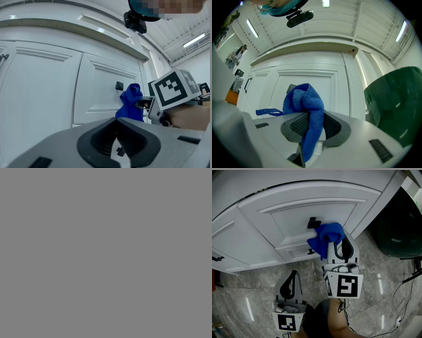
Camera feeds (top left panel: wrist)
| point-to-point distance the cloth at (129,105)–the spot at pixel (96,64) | 176mm. |
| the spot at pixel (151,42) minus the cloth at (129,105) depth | 1957mm. |
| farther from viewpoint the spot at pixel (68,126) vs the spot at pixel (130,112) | The spot at pixel (130,112). |
